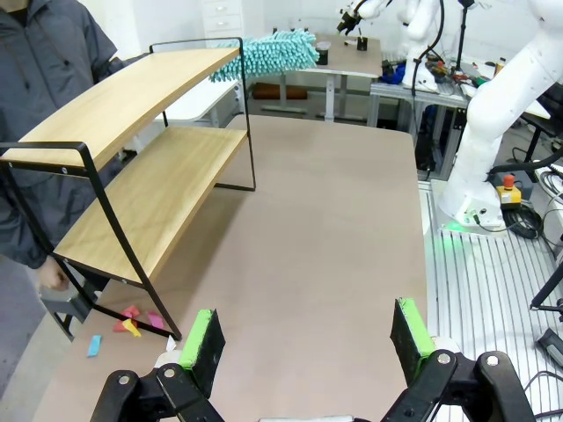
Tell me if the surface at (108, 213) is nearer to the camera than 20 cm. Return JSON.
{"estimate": false}

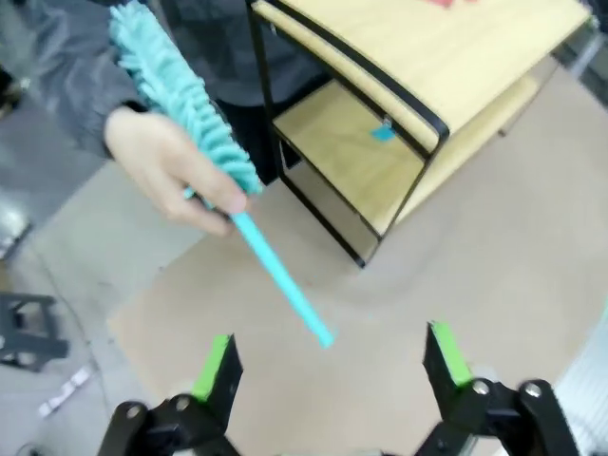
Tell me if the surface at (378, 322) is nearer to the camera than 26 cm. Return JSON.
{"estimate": false}

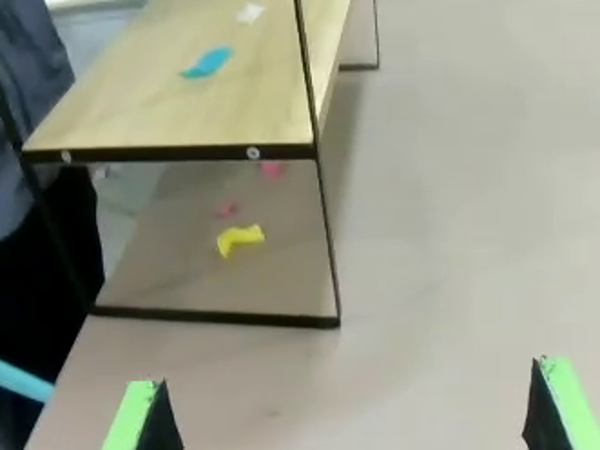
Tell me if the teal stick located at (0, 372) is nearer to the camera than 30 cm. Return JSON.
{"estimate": false}

